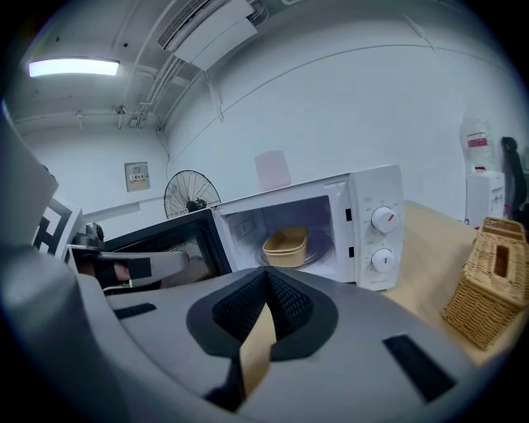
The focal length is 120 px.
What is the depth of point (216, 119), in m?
1.497
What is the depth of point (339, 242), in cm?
22.8
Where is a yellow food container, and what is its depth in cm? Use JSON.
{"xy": [284, 245], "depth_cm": 40.2}
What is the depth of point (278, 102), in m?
1.040
